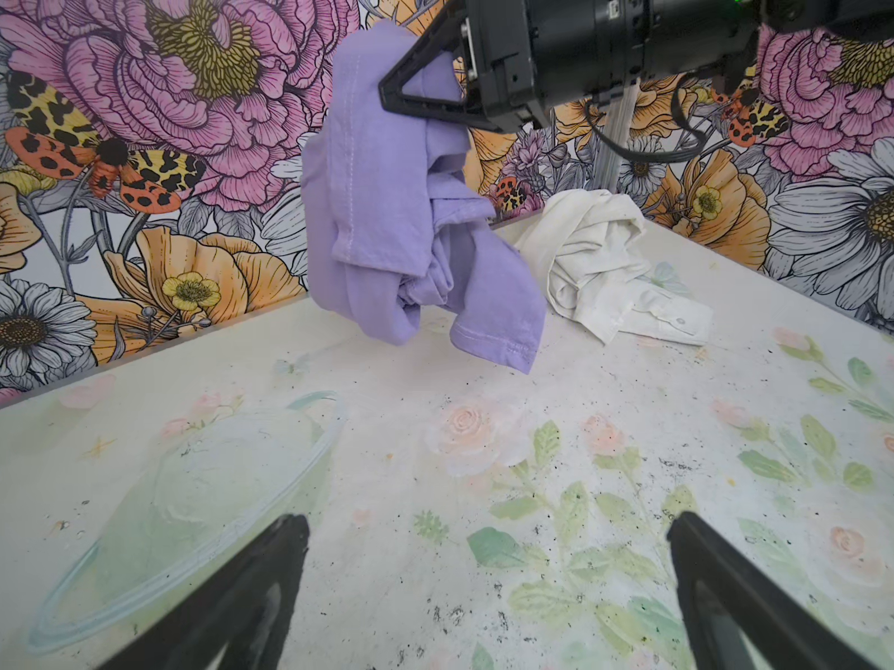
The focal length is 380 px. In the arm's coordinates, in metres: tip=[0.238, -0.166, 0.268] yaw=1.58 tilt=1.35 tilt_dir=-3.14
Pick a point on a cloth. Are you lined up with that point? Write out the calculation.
Cloth: pixel (403, 243)
Going straight down, the gripper lands: below the image
Gap right in the image ≈ -0.053 m
Gap up in the image ≈ 0.184 m
Image right, in the arm's axes = (cos(yaw), sin(yaw)) = (cos(1.58), sin(1.58)) = (-0.009, 1.000)
Image up, in the arm's axes = (-sin(yaw), cos(yaw)) = (-1.000, -0.009)
Move = gap right · image right + gap up · image up = -0.053 · (-0.009, 1.000) + 0.184 · (-1.000, -0.009) = (-0.184, -0.055) m
Goal = tip + move = (0.238, -0.166) + (-0.184, -0.055) = (0.054, -0.221) m
Distance to move = √((-0.184)² + (-0.055)²) = 0.192 m
Lined up (within 0.02 m)? 0.192 ≥ 0.02, so no
